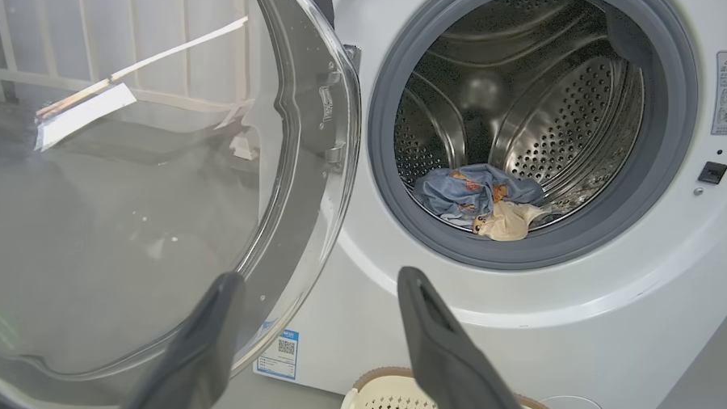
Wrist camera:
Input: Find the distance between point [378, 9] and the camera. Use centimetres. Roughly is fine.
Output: About 37 cm.
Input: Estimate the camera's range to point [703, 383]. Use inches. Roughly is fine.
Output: Close to 29 in.
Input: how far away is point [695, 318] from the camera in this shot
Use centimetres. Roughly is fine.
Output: 46 cm.
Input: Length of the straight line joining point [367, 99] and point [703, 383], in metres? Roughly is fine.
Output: roughly 0.84 m
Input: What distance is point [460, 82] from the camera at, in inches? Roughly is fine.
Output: About 27 in from the camera.
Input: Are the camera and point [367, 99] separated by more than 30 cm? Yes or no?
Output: yes
